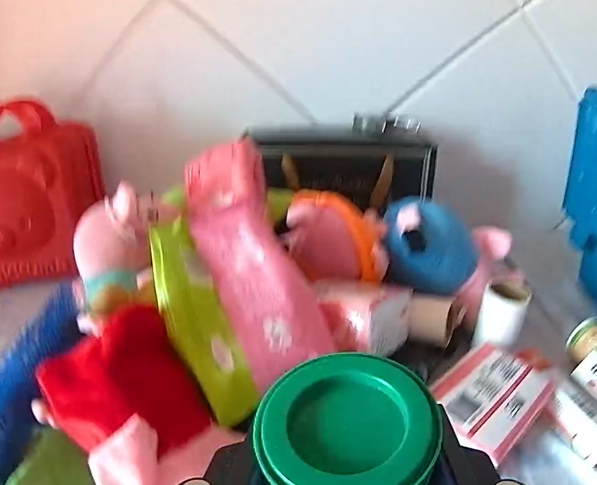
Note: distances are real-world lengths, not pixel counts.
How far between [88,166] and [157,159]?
135mm

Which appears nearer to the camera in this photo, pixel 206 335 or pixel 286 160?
pixel 206 335

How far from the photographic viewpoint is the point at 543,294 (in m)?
0.481

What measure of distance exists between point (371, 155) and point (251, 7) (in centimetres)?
31.4

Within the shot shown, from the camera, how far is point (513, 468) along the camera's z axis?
251 mm

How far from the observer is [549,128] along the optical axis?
0.660 m

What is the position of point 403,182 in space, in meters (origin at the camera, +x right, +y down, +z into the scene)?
(0.145, -0.086, 0.566)

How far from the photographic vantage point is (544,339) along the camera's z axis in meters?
0.395

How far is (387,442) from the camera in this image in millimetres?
83

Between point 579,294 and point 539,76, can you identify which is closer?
point 579,294

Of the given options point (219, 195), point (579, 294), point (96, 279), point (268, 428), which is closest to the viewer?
point (268, 428)

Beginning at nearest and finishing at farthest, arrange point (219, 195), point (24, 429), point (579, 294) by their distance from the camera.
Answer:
point (24, 429) → point (219, 195) → point (579, 294)

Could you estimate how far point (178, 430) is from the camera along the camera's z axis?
8.28 inches

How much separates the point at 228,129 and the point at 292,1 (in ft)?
0.774

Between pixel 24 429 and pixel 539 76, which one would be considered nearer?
pixel 24 429

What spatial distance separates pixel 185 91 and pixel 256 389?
537mm

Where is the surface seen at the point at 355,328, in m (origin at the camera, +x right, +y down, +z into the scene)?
(0.042, 0.063, 0.294)

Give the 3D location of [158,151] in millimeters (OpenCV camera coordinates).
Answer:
(-239, -159, 665)

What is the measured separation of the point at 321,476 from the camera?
0.244 ft

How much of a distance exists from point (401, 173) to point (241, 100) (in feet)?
0.928

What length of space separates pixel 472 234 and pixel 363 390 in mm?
385

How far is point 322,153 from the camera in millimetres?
553

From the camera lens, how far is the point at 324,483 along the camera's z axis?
0.073 meters
